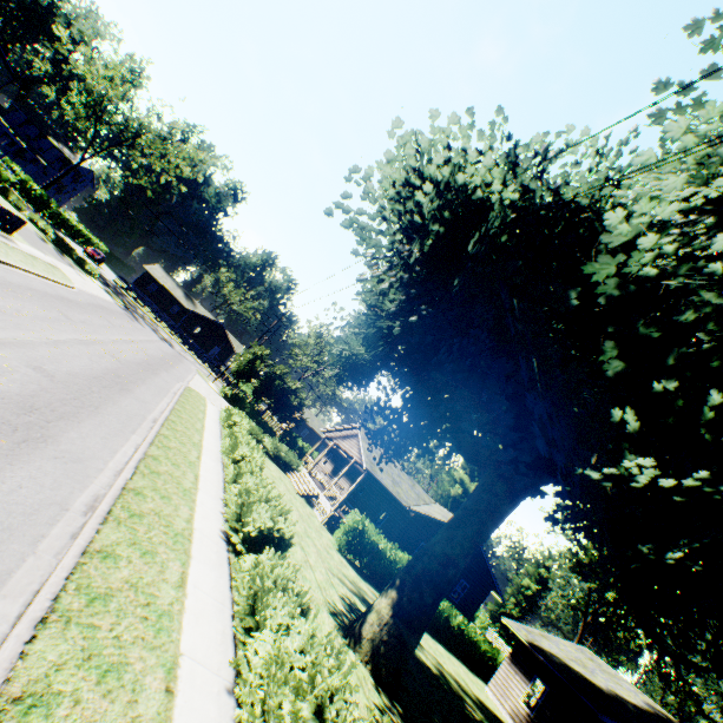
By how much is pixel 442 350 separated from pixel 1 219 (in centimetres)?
2431

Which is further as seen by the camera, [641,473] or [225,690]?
[641,473]

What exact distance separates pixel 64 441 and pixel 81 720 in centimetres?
593

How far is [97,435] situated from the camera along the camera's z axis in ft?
31.4

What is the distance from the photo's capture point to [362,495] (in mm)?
32327

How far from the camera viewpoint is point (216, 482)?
44.8 ft

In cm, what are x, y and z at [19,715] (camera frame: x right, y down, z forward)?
(-311, 322, 341)

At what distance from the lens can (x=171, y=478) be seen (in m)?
10.7

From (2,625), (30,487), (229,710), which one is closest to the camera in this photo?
(2,625)

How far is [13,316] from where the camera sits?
11.8m

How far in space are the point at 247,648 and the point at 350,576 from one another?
13.5 m

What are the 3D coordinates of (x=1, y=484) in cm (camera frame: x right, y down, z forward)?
(-544, 186, 573)

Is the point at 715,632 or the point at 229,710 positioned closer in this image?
the point at 229,710

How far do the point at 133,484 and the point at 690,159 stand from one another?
1229 cm

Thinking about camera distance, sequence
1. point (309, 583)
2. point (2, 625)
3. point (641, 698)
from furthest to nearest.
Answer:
point (641, 698) > point (309, 583) > point (2, 625)

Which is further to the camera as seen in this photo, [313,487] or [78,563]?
[313,487]

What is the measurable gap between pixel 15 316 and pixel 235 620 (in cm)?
1160

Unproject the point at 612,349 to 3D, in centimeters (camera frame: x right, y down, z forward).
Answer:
(521, -24, 779)

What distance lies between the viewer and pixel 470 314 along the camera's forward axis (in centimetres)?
850

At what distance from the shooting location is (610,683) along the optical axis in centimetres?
1948

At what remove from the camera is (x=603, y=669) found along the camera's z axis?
21166 millimetres

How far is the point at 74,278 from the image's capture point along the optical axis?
27.2 metres

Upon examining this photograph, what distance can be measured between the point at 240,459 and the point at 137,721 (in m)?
12.8
